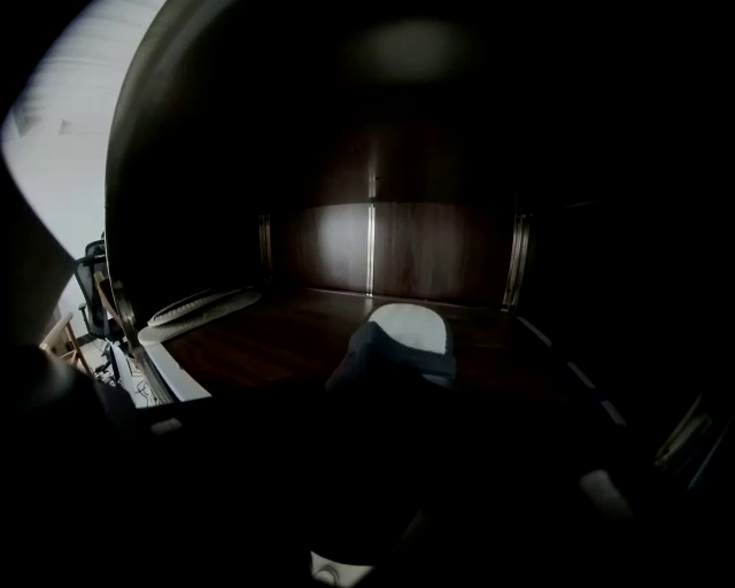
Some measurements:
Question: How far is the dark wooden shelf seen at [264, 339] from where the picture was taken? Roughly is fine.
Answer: Its depth is about 23 cm.

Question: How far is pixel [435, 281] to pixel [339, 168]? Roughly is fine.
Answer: Somewhere around 36 cm.

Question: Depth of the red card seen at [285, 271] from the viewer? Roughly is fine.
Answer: I can't see the red card here.

